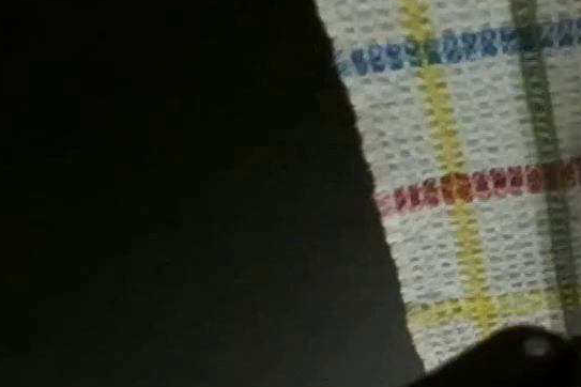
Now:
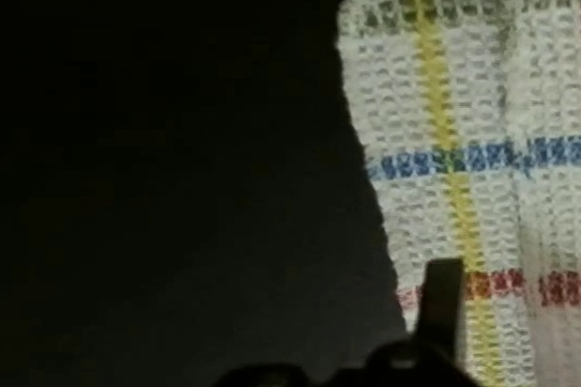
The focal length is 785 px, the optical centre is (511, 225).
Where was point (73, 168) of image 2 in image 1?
[22, 75]
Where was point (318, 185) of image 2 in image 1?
[286, 85]
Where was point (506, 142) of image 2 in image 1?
[483, 30]
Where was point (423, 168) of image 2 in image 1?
[396, 61]
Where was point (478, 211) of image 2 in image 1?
[456, 107]
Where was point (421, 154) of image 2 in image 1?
[393, 46]
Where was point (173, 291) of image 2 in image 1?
[138, 207]
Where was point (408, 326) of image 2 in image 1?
[387, 236]
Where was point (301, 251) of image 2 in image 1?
[271, 159]
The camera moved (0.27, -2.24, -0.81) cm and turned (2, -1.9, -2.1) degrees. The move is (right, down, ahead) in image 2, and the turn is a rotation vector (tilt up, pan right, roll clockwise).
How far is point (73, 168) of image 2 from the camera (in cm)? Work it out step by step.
Same point in image 1: (22, 75)
Lens distortion: small
Without the rotation = (22, 75) rotated by (-2, 1.9, 2.1) degrees = (65, 89)
Disparity in y = 89 - 168 = -79 px
Pixels from centre = 89 - 225 = -136 px
Depth = (focal length * move down - pixels from centre * move ahead) / disparity = (785 * (-2.24) - (-136) * (-0.81)) / (-79) = (-1758.4 - 110.16) / (-79) = -1868.56 / (-79) = 23.7 cm
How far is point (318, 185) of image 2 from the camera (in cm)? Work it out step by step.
Same point in image 1: (286, 85)
Lens distortion: small
Without the rotation = (286, 85) rotated by (-2, 1.9, 2.1) degrees = (320, 107)
Disparity in y = 107 - 185 = -78 px
Pixels from centre = 107 - 225 = -118 px
Depth = (focal length * move down - pixels from centre * move ahead) / disparity = (785 * (-2.24) - (-118) * (-0.81)) / (-78) = (-1758.4 - 95.58) / (-78) = -1853.98 / (-78) = 23.8 cm
